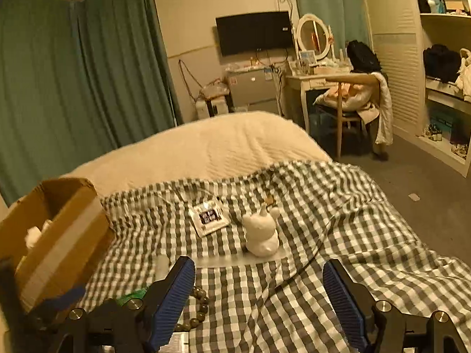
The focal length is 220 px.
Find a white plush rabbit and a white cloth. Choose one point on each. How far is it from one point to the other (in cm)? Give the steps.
White plush rabbit: at (262, 242), depth ≈ 31.3 cm
White cloth: at (385, 105), depth ≈ 133.9 cm
Difference across the image ≈ 122.2 cm
Depth difference = 133.9 - 31.3 = 102.6 cm
Total distance = √(difference across the image² + depth difference²) = √(122.2² + 102.6²) = 159.6 cm
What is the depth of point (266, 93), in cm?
180.4
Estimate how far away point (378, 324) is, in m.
0.06
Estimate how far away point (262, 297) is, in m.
0.25
